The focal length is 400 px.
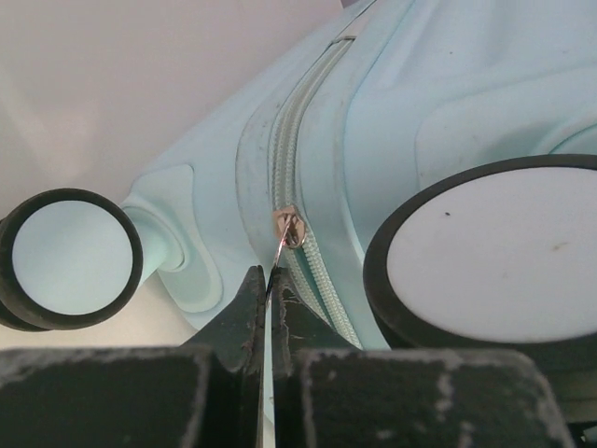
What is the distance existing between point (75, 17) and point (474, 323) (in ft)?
0.771

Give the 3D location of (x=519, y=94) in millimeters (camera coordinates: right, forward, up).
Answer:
(59, 110, 35)

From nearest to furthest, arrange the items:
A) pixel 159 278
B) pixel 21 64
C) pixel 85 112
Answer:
pixel 21 64 → pixel 85 112 → pixel 159 278

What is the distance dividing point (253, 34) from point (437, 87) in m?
0.249

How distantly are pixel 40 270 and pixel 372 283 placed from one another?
0.120 metres

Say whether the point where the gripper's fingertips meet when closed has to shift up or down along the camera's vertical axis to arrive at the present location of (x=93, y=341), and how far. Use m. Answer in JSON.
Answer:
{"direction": "down", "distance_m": 0.041}

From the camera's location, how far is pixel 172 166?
180mm

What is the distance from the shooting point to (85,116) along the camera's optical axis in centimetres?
20.2

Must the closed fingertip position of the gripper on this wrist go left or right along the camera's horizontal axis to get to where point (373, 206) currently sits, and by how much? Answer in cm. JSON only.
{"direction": "right", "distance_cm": 3.5}

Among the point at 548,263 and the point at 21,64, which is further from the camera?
the point at 21,64

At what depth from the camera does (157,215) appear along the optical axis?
7.12 inches

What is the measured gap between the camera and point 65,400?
0.030m

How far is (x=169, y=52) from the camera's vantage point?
25.4 centimetres

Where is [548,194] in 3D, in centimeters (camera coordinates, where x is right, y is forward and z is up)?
(4.7, 7.8, 0.6)

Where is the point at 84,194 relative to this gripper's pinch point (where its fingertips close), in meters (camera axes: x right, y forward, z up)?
(-0.074, 0.005, 0.030)

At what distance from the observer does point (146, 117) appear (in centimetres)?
23.5

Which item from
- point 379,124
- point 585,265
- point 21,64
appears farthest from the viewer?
point 21,64

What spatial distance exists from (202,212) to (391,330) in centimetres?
11.3

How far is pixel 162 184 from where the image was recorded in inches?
7.03

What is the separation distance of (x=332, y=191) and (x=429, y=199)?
1.77 inches

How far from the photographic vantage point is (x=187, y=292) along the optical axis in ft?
0.669

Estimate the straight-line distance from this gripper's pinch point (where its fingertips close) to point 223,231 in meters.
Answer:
0.029

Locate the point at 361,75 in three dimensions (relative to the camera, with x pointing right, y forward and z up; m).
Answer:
(0.024, 0.155, 0.057)

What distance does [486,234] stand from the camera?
0.077 meters

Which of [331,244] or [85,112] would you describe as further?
[85,112]

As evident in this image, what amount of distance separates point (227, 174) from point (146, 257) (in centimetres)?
5.8

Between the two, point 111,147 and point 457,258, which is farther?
point 111,147
